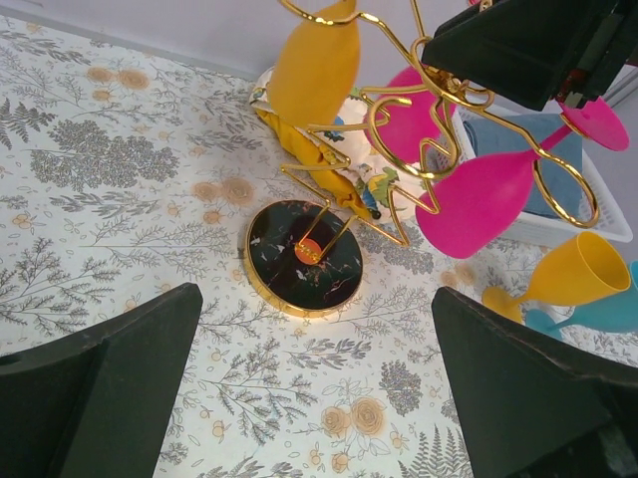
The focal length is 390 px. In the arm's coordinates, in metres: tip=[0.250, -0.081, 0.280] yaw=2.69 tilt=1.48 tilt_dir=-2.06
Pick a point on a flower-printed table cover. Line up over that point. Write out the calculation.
Flower-printed table cover: pixel (141, 159)
Where the gripper would land: (200, 415)
Gap right in the image ≈ -0.120 m
Gap up in the image ≈ 0.280 m
Image right, in the arm's axes = (cos(yaw), sin(yaw)) = (cos(2.69), sin(2.69)) = (-0.900, 0.436)
Image up, in the arm's axes = (-sin(yaw), cos(yaw)) = (-0.436, -0.900)
Move = gap right × image right + gap up × image up = -0.120 × (-0.900, 0.436) + 0.280 × (-0.436, -0.900) = (-0.014, -0.304) m
Goal = tip + move = (0.250, -0.081) + (-0.014, -0.304) = (0.236, -0.385) m
Distance to move = √((-0.014)² + (-0.304)²) = 0.304 m
Lined up already (within 0.02 m)? 0.304 ≥ 0.02, so no
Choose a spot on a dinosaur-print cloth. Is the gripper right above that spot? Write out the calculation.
Dinosaur-print cloth: pixel (371, 173)
Where the gripper would land: (200, 415)
Gap right in the image ≈ 0.172 m
Gap up in the image ≈ 0.320 m
Image right, in the arm's axes = (cos(yaw), sin(yaw)) = (cos(2.69), sin(2.69)) = (-0.900, 0.436)
Image up, in the arm's axes = (-sin(yaw), cos(yaw)) = (-0.436, -0.900)
Move = gap right × image right + gap up × image up = 0.172 × (-0.900, 0.436) + 0.320 × (-0.436, -0.900) = (-0.294, -0.213) m
Goal = tip + move = (0.250, -0.081) + (-0.294, -0.213) = (-0.044, -0.294) m
Distance to move = √((-0.294)² + (-0.213)²) = 0.363 m
Lined up (within 0.02 m)? 0.363 ≥ 0.02, so no
